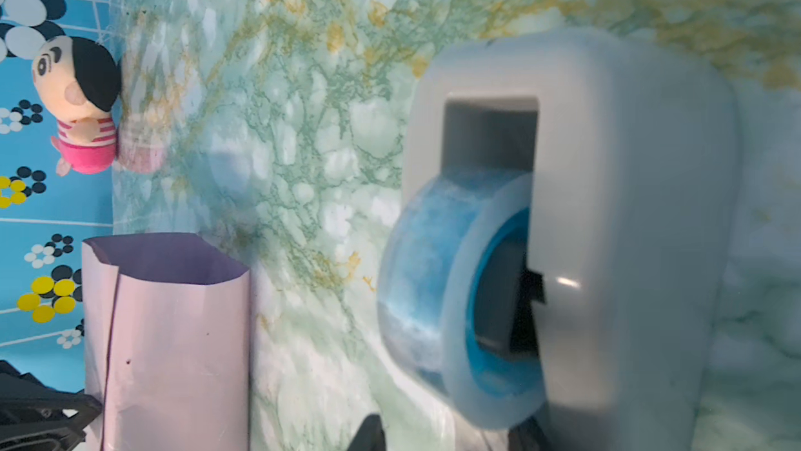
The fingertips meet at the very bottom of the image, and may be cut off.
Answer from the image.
Q: Hey, is the tape at <436, 295> within 0.7 inches of your fingertips right now?
A: No.
Q: TCP to the dispenser at <629, 215>, side/vertical/depth components (inches)? Positive means right and up and forward.
A: [1.1, 2.2, -0.2]
